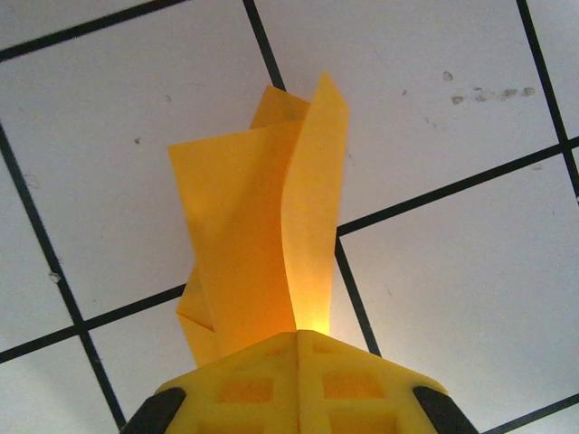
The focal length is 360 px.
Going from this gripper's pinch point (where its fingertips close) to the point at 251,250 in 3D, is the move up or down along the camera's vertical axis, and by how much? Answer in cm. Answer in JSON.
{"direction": "up", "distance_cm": 2.4}

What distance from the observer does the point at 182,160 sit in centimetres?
12.5

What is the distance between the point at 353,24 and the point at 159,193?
0.312ft

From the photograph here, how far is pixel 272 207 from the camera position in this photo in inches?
4.98

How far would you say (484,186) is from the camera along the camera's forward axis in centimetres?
13.9

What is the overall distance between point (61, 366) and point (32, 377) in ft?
0.04

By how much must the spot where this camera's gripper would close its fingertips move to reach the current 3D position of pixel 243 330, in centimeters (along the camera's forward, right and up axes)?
(3.9, -1.9, -0.6)

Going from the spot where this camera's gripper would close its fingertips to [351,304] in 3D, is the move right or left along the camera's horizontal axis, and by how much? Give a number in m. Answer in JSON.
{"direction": "right", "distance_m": 0.022}

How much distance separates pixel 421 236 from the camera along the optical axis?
0.14 m

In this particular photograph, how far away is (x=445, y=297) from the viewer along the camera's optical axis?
140 millimetres

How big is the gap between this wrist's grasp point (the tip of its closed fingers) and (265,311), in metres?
0.04

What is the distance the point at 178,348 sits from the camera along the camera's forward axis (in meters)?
0.13

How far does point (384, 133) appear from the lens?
13.5 centimetres

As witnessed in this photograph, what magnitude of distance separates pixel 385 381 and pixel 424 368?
0.09 meters

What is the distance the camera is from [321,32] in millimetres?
132

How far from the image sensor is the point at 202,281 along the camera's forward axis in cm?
12.9

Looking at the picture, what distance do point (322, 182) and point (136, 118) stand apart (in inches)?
2.81

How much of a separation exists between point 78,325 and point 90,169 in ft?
0.19

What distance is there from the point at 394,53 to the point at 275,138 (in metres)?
0.06

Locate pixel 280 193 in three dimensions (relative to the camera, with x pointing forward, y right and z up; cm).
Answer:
(12.6, -0.3, 1.0)

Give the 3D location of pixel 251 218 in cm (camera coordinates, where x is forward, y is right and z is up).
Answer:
(12.7, -1.3, 0.1)

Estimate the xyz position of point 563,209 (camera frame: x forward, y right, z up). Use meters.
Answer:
(0.142, 0.110, 0.005)
